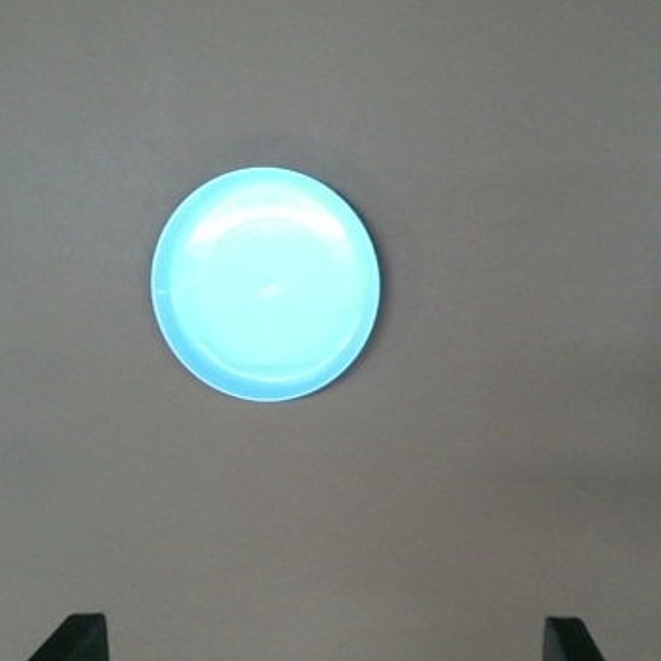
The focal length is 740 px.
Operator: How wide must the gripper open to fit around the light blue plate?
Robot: roughly 187 millimetres
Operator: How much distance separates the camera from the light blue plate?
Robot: roughly 600 millimetres
